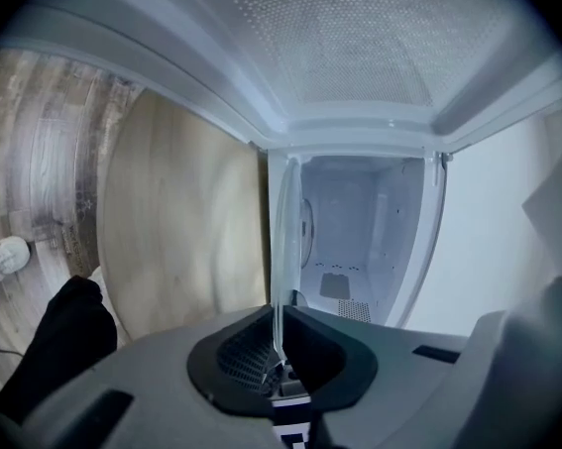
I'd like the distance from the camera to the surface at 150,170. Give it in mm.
Its depth is about 82 millimeters.
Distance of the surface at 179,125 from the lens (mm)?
Maybe 95 millimeters.
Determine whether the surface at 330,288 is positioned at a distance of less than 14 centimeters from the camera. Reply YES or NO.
NO.
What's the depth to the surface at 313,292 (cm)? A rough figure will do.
Its depth is about 32 centimeters.
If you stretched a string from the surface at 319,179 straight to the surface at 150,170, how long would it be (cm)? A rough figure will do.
My estimate is 41 centimeters.
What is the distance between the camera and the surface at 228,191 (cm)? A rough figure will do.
Estimated at 17 centimeters.
